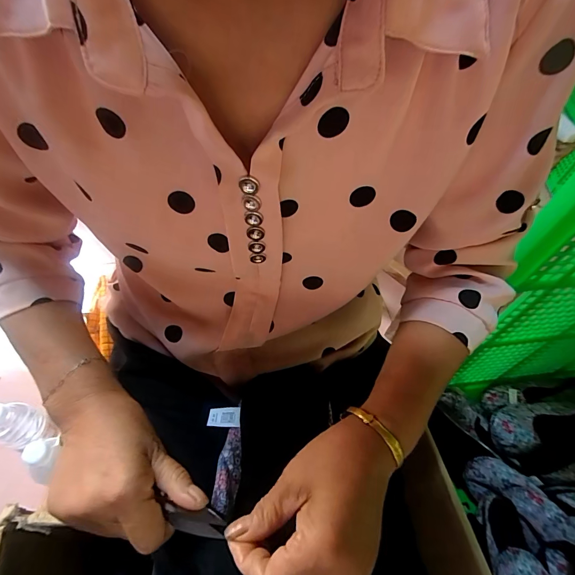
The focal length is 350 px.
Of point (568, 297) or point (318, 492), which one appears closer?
point (318, 492)

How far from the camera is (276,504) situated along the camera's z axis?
229 mm

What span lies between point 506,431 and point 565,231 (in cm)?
45.7

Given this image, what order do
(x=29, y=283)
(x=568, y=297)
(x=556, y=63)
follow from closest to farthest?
1. (x=556, y=63)
2. (x=29, y=283)
3. (x=568, y=297)

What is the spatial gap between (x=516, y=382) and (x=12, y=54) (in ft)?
2.980

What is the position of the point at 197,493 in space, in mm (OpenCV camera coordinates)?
(-64, 146, 250)

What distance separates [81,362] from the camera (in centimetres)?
28.1

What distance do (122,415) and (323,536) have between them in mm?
167

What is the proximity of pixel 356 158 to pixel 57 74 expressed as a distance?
0.169 m

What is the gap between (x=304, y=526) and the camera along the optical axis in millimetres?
205

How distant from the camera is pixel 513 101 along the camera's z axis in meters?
0.207

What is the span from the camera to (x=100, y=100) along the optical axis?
192mm

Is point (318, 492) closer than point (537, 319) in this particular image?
Yes

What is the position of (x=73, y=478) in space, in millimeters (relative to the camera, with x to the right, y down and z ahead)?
(-148, 132, 243)

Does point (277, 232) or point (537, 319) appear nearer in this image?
point (277, 232)

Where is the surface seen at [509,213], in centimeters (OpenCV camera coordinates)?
(15.9, -5.3, 25.1)

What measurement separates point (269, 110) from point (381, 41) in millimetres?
67

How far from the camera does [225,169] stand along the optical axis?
0.202 m

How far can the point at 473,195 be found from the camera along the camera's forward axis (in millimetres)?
251

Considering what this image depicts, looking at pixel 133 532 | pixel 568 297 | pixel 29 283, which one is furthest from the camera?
pixel 568 297

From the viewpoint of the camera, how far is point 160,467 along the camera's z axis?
259mm

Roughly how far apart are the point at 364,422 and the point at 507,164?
0.643ft

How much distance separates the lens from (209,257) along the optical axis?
0.275 meters
